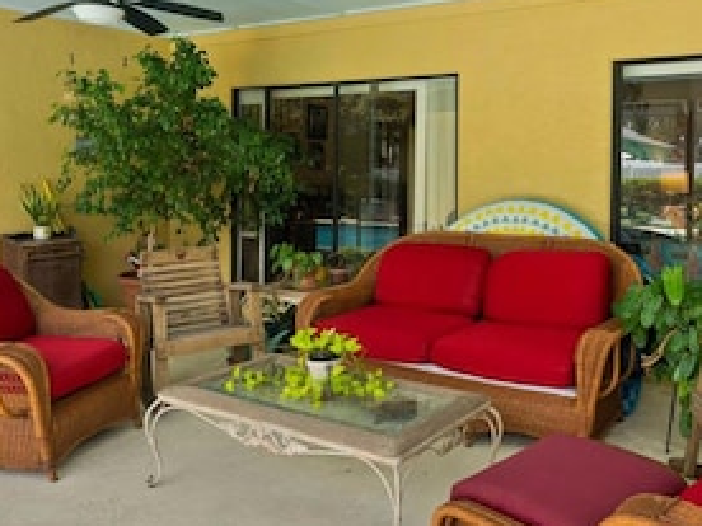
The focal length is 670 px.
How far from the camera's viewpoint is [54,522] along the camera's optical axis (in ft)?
10.3

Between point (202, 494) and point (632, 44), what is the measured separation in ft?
11.4

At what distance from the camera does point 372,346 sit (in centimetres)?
391

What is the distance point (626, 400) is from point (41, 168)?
4999mm

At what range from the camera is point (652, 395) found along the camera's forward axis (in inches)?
164

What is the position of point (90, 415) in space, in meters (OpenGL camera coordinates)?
(-1.23, -0.72, -3.78)

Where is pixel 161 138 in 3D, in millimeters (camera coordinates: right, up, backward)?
(-1342, 958, -5305)

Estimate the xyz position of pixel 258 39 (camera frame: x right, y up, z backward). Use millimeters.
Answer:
(-784, 2033, -6141)

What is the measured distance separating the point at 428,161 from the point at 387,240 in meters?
0.80

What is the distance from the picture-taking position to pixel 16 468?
3.60 m

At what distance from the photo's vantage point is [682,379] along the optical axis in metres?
3.14

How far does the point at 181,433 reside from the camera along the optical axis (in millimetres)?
3978

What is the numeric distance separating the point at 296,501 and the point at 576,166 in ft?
8.89

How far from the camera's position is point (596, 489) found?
2.00 metres

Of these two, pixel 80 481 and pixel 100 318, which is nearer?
pixel 80 481

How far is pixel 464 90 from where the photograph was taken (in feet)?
15.9

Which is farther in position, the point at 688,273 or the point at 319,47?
the point at 319,47

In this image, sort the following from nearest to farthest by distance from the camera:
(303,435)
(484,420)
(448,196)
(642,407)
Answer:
(303,435), (484,420), (642,407), (448,196)

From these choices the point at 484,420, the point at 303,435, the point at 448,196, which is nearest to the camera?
the point at 303,435

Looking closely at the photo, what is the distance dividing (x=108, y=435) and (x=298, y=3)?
318 centimetres

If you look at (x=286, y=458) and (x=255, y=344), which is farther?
(x=255, y=344)

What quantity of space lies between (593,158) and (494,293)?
116 centimetres

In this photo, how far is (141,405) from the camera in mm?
4138
